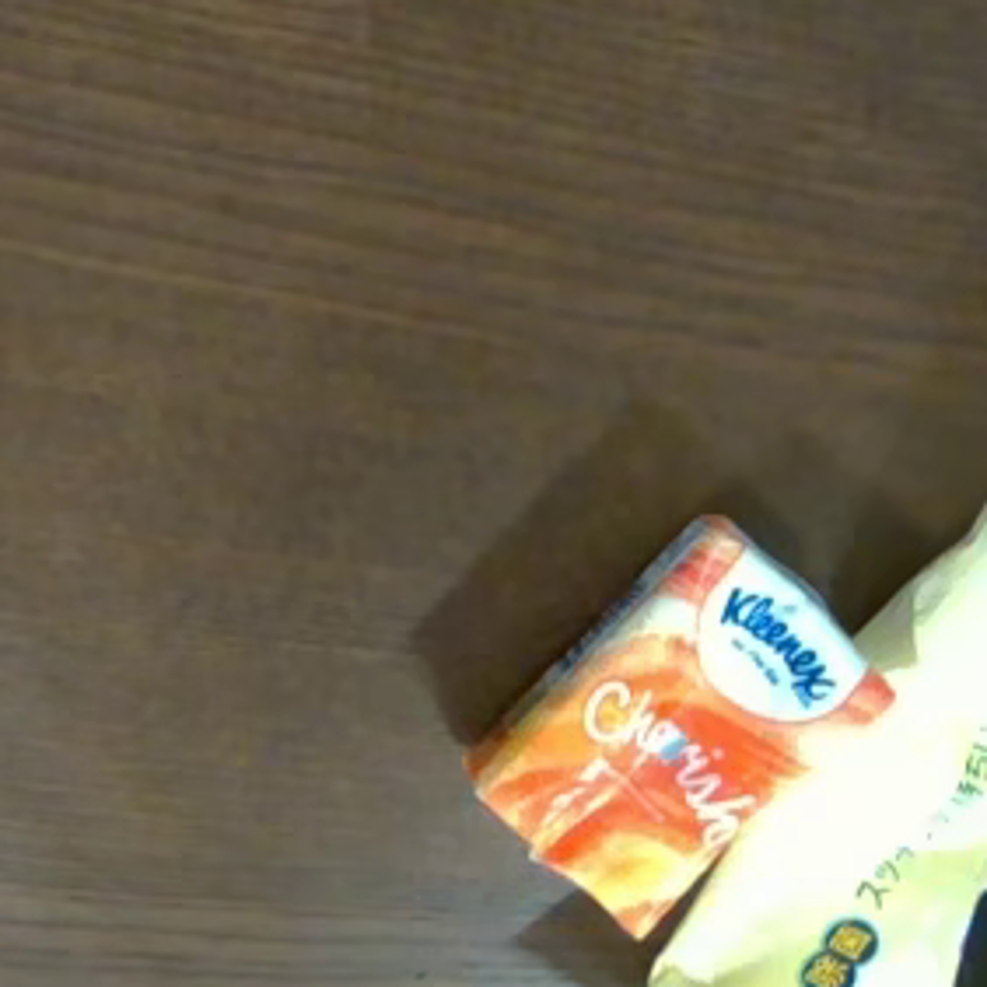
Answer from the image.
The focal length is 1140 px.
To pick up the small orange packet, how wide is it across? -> Around 4.9cm
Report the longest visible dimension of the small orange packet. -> Around 7.6cm
